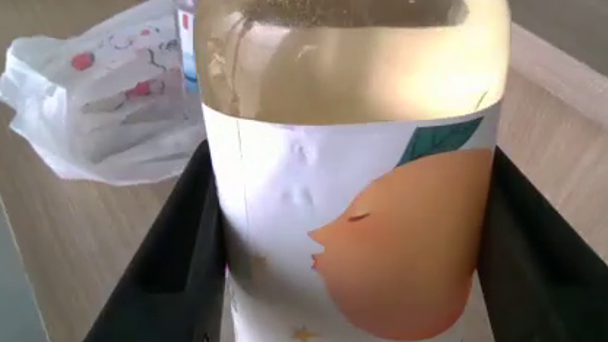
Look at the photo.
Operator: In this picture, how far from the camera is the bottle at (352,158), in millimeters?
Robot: approximately 82 mm
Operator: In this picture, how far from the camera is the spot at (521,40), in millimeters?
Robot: approximately 286 mm
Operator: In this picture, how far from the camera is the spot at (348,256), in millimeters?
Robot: approximately 91 mm
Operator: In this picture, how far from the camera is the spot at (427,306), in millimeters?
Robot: approximately 101 mm
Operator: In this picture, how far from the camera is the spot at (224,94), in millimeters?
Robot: approximately 85 mm
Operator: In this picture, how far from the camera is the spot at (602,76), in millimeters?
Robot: approximately 255 mm
